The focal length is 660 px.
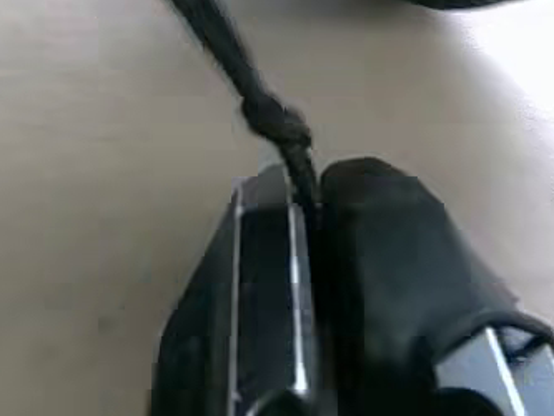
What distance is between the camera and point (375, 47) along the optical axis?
0.386ft

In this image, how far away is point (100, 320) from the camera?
0.084 metres

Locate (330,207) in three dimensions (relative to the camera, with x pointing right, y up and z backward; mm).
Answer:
(6, 0, -81)

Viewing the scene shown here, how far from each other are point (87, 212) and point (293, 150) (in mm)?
32

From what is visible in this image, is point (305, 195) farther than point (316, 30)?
No

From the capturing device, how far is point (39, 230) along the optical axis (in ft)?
0.303

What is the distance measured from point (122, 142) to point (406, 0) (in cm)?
6.3

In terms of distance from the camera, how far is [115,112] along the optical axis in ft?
0.341

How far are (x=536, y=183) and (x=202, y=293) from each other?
64 mm

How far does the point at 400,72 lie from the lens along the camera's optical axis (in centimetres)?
11.5

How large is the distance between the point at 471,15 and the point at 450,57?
13mm

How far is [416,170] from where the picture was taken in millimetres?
104

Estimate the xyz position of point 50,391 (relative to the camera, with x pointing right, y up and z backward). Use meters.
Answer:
(-0.027, -0.022, -0.078)

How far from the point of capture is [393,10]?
0.124 meters

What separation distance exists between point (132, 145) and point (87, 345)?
0.106ft

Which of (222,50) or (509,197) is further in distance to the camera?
(509,197)

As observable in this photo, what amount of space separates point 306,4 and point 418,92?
2.8cm

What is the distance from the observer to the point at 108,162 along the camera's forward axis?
0.099 meters

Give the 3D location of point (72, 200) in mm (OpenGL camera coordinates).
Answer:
(-30, 1, -95)

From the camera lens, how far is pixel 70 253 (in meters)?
0.090
